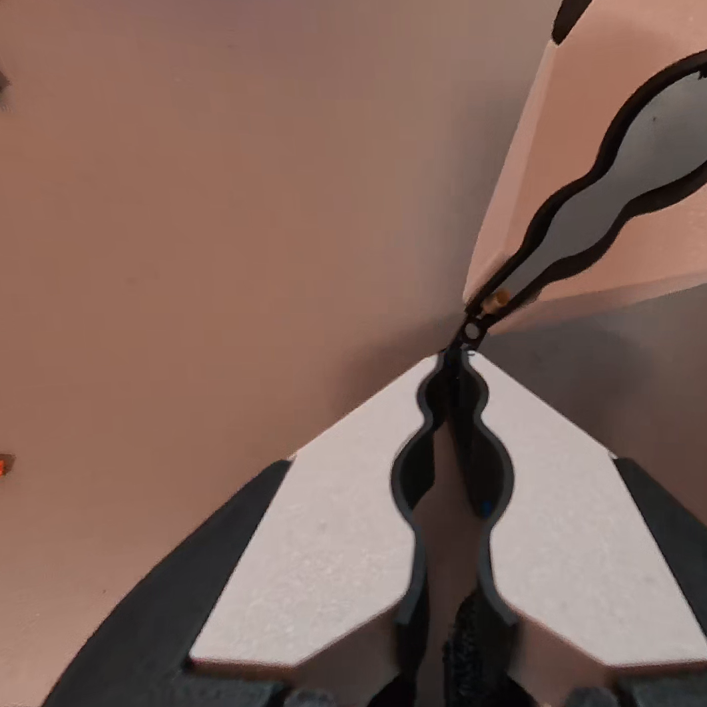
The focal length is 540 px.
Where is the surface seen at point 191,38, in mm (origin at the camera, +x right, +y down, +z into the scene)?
(-43, -89, 178)

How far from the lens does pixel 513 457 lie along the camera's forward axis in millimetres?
90

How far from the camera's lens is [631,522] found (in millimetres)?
73

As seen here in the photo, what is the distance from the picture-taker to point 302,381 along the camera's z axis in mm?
165

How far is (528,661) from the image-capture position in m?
0.06

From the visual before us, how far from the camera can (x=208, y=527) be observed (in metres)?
0.09

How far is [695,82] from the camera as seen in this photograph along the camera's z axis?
19.7cm

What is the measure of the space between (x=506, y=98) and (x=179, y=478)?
0.528 ft

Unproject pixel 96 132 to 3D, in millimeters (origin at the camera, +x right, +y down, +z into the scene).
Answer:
(-67, -58, 171)

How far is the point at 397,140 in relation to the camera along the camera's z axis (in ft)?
0.59

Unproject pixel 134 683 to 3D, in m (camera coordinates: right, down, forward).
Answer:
(-0.024, 0.038, 0.063)

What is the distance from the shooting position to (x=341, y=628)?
6.5 centimetres

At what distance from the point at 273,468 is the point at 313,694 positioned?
43mm

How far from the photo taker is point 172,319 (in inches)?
6.48
